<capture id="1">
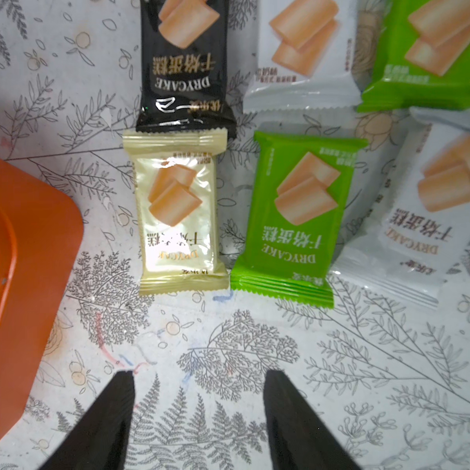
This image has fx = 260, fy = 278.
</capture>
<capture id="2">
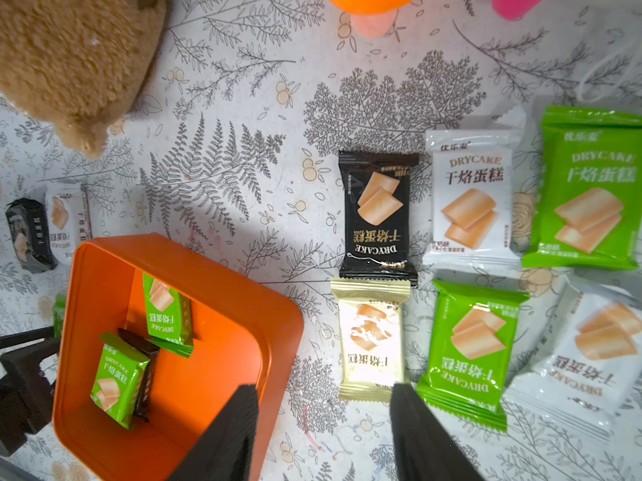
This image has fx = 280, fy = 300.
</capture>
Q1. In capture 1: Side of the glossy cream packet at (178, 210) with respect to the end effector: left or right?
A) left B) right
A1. A)

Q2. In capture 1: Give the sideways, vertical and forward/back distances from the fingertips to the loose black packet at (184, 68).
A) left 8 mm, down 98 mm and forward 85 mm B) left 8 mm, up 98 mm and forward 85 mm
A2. B)

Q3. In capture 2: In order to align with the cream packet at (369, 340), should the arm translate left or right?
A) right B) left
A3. A)

